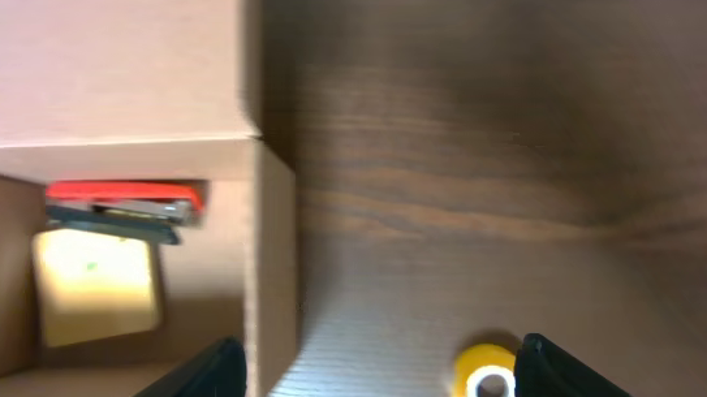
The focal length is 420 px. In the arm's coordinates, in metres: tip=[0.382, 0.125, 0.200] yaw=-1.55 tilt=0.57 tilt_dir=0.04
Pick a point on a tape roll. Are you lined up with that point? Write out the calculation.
Tape roll: pixel (487, 359)
Where the gripper would land: (380, 303)
Offset right in the picture ≈ 0.072 m
Offset up in the picture ≈ -0.036 m
Picture right, in the arm's axes = (cos(yaw), sin(yaw)) = (cos(-1.55), sin(-1.55)) = (0.021, -1.000)
Picture up, in the arm's axes = (-sin(yaw), cos(yaw)) = (1.000, 0.021)
Move = offset right × picture right + offset up × picture up = 0.072 × (0.021, -1.000) + (-0.036) × (1.000, 0.021) = (-0.034, -0.073) m
Target = tip + move = (0.382, 0.125) + (-0.034, -0.073) = (0.348, 0.052) m
Length of the move = √((-0.034)² + (-0.073)²) = 0.081 m
Lined up (within 0.02 m)? 0.081 ≥ 0.02, so no
